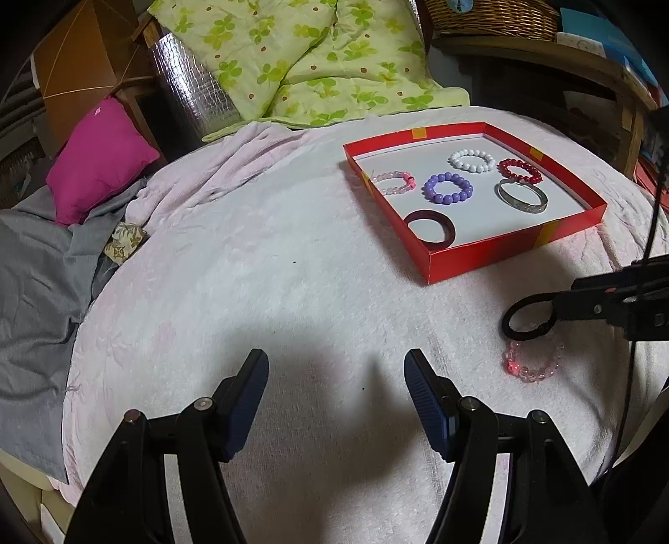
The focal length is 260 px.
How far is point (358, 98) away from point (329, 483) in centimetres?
85.4

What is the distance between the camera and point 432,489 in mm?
106

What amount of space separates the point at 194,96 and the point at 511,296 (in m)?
1.128

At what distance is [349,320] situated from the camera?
191 mm

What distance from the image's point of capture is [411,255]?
211 millimetres

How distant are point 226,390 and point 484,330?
0.529 ft

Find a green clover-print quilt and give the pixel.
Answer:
[301, 55]

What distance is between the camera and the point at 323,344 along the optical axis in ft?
0.604

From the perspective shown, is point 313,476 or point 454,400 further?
point 313,476

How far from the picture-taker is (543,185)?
0.228 metres

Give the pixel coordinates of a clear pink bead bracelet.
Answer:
(532, 358)

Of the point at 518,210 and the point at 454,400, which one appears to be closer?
the point at 454,400

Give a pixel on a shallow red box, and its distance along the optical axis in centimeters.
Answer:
(494, 250), 16.9 centimeters

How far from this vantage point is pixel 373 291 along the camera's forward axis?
20.3 centimetres

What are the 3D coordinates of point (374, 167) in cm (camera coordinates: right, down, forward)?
(5.4, -16.3, 31.8)

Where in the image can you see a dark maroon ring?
(430, 228)

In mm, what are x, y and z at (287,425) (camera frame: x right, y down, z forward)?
(-31, 91, 151)

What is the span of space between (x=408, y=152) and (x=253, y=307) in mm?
300

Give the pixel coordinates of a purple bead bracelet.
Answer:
(448, 188)

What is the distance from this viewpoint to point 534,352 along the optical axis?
0.432ft

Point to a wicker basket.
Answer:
(494, 16)

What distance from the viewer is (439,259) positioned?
0.544ft
